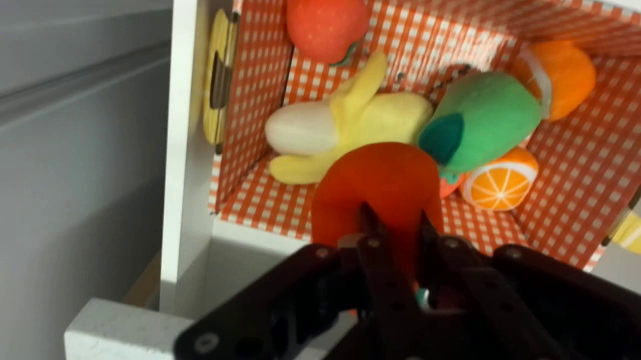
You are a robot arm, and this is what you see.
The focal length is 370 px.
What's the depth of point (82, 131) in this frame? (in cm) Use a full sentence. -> The camera sees point (82, 131) at a depth of 34.2 cm.
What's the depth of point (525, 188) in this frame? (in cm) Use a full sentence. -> The camera sees point (525, 188) at a depth of 28.9 cm.
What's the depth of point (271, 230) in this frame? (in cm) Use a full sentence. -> The camera sees point (271, 230) at a depth of 26.2 cm.
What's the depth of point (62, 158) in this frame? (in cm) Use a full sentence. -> The camera sees point (62, 158) at a depth of 32.4 cm.
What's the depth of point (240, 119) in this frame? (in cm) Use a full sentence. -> The camera sees point (240, 119) at a depth of 24.4 cm.
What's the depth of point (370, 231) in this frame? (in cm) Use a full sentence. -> The camera sees point (370, 231) at a depth of 14.1 cm.
